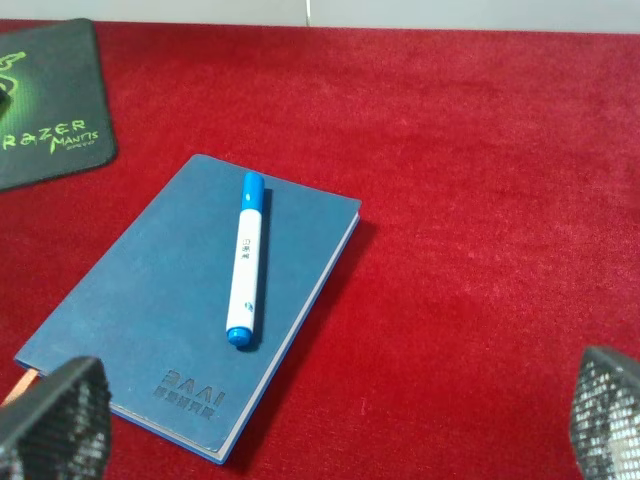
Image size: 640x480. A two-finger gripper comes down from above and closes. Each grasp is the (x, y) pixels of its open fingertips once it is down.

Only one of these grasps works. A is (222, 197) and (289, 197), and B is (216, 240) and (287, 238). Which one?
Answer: B

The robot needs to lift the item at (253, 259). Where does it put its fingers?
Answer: [[223, 256], [276, 254]]

